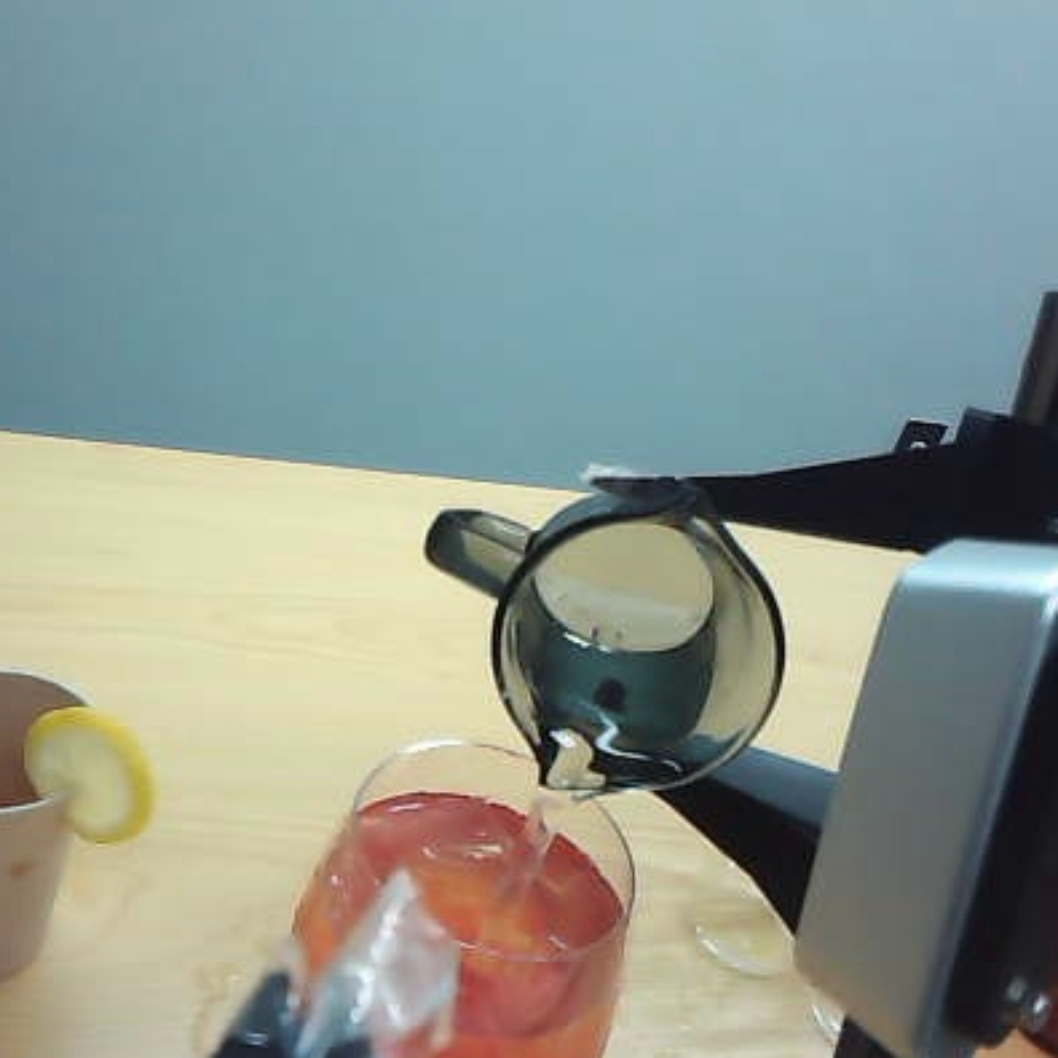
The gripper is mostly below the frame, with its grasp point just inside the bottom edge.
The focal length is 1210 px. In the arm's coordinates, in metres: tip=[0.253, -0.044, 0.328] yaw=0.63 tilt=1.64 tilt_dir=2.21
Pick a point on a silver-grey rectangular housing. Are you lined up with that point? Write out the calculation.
Silver-grey rectangular housing: at (946, 786)
Spot straight below the gripper: below the image
Gap right in the image: about 0.082 m
Gap up in the image: about 0.063 m
Image right, in the arm's axes = (cos(yaw), sin(yaw)) = (cos(0.63), sin(0.63)) = (0.808, 0.589)
Image up, in the arm's axes = (-sin(yaw), cos(yaw)) = (-0.589, 0.808)
Move = gap right * image right + gap up * image up = 0.082 * (0.808, 0.589) + 0.063 * (-0.589, 0.808) = (0.029, 0.099) m
Target = tip + move = (0.253, -0.044) + (0.029, 0.099) = (0.282, 0.055) m
Length of the move = sqrt(0.029^2 + 0.099^2) = 0.103 m
Lined up (within 0.02 m)? 0.103 >= 0.02, so no
